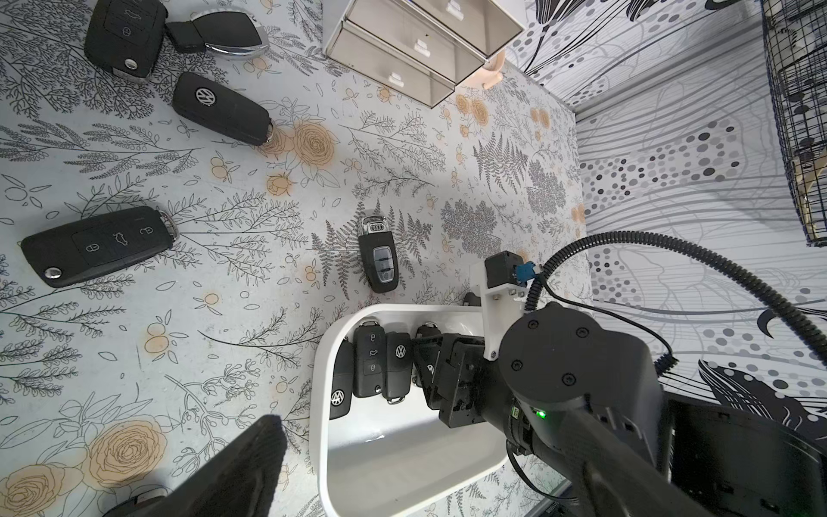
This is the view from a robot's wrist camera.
**After a quarter turn counterclockwise, is the black three-button flip key located at column 343, row 367 below or above the black car key located at column 93, row 246?
Options: below | above**
above

**Which way, leftward or rightward in the camera's view, must the black three-button flip key located at column 343, row 367 be slid to knock into the black car key located at column 93, row 246?
Options: leftward | rightward**
leftward

**Would the black car key located at column 93, row 246 need a longer hook than the black three-button flip key located at column 343, row 367 to pull it in to the camera?
Options: no | yes**
no

**Would the black car key located at column 93, row 246 need a longer hook than the black three-button flip key located at column 343, row 367 to pull it in to the camera?
Options: yes | no**
no

